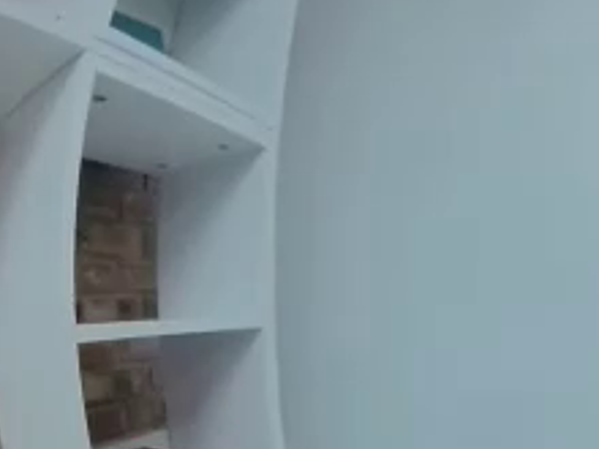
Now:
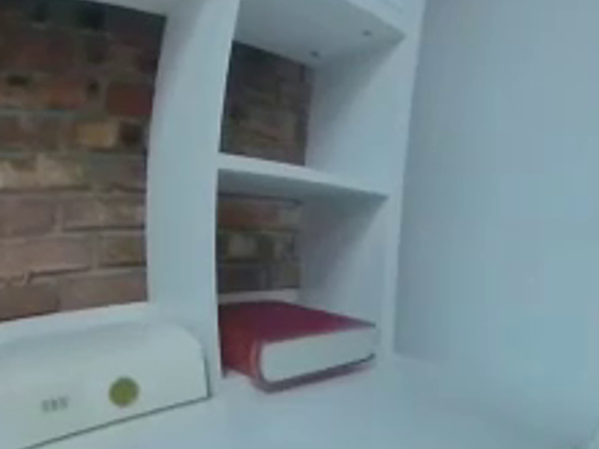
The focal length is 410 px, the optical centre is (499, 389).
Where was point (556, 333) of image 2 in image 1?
[445, 427]
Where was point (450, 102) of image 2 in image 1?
[304, 198]
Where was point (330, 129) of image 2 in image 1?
[186, 253]
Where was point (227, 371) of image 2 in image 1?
out of view
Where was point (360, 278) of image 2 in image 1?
[239, 421]
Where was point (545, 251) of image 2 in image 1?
[422, 348]
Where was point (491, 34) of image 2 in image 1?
[343, 126]
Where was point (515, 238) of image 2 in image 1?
[389, 337]
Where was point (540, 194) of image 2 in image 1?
[409, 291]
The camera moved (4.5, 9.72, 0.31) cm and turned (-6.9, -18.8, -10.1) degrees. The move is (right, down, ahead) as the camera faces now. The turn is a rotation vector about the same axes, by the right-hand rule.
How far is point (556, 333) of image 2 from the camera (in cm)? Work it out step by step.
In image 1: (445, 427)
Lens distortion: small
With the camera's turn undone = (445, 427) rotated by (6.9, 18.8, 10.1) degrees = (579, 379)
Parallax in y = 379 - 333 = 46 px
Pixels from centre = 379 - 389 = -10 px
Depth = (focal length * move down - pixels from centre * move ahead) / parallax = (410 * 9.72 - (-10) * 0.31) / 46 = (3985.2 - (-3.1)) / 46 = 3988.3 / 46 = 86.7 cm
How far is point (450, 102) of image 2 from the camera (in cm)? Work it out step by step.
In image 1: (304, 198)
Lens distortion: too large to triangulate
Depth by eye ≈ 84.8 cm
